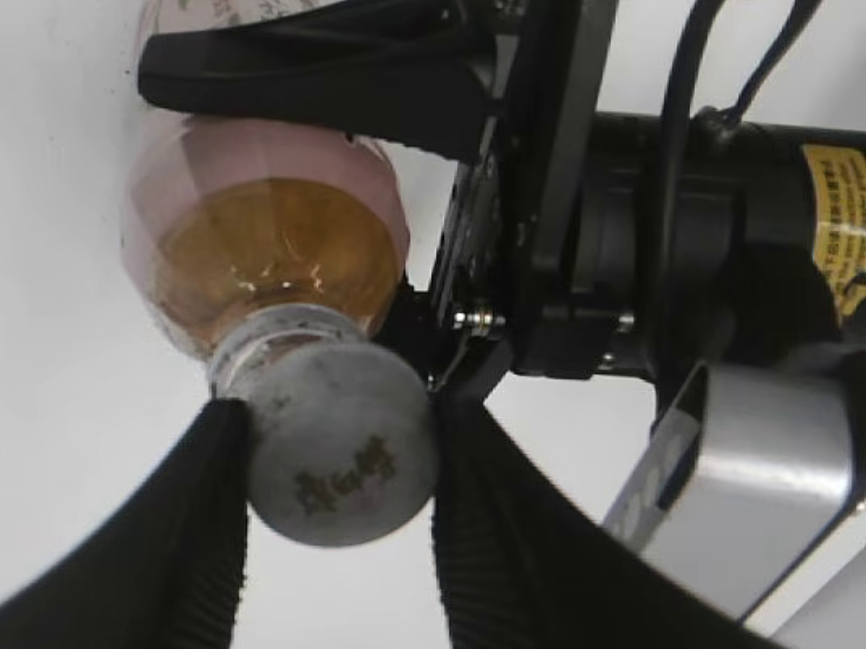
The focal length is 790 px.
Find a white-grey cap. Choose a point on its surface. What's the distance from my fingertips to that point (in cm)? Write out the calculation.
Where the fingertips would meet: at (345, 465), depth ≈ 12.1 cm
White-grey cap: at (343, 444), depth ≈ 11.0 cm
Forward = object depth − fingertip depth = 11.0 − 12.1 = -1.1 cm
Right of the fingertips ≈ 0.0 cm
Down from the fingertips ≈ -0.5 cm
Total distance = √(forward² + right² + down²) = √((-1.1)² + 0.0² + (-0.5)²) = 1.2 cm
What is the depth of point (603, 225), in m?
0.167
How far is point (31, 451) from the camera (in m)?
0.410
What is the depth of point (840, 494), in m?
0.123
